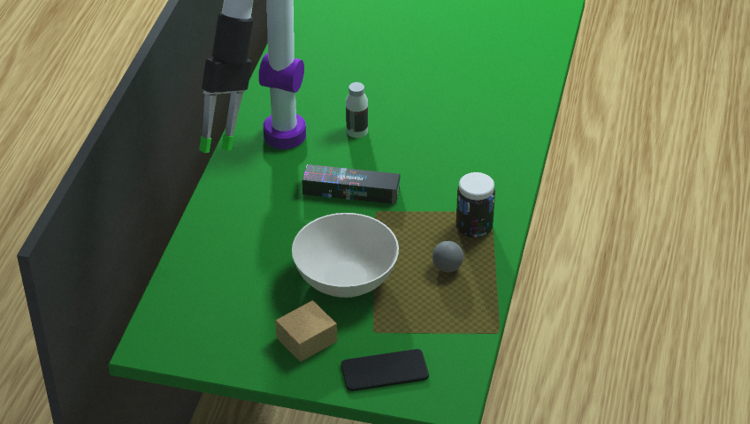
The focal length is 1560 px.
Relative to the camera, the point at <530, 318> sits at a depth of 3.85 metres.
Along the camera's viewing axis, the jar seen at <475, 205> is 2.83 metres out.
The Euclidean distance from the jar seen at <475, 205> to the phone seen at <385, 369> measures 0.38 metres.
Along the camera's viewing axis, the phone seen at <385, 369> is 2.64 metres out.
